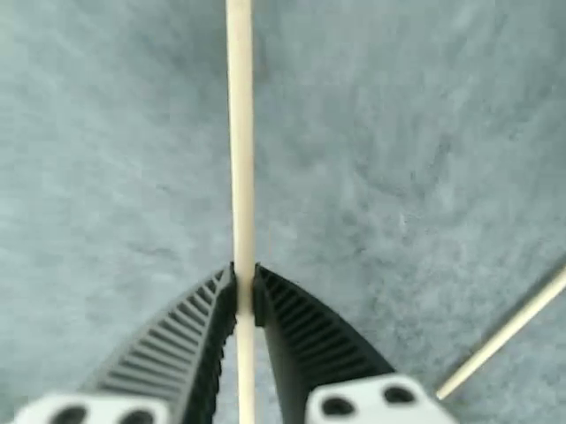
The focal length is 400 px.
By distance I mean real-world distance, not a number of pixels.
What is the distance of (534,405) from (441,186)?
0.133 metres

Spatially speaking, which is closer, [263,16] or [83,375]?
[263,16]

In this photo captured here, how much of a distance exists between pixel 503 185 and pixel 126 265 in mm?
210

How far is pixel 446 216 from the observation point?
0.669ft

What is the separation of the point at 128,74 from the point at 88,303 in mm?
141

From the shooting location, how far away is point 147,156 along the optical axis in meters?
0.222

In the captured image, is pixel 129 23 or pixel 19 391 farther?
pixel 19 391

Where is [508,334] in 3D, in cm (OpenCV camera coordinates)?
(12.1, 6.5, 21.2)

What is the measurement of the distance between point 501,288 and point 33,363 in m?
0.294

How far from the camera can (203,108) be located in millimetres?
210

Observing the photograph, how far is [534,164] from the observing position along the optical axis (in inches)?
7.54

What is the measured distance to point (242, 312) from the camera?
130 mm

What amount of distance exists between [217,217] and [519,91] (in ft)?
0.529

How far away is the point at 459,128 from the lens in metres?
0.193

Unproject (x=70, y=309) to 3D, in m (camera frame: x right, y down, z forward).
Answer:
(-0.132, 0.062, 0.254)

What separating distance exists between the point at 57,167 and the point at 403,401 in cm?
22.8

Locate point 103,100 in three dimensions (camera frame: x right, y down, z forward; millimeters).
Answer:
(-96, -61, 218)

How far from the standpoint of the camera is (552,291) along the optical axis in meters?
0.203

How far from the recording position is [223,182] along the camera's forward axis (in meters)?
0.219

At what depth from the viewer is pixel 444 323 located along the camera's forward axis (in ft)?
0.710
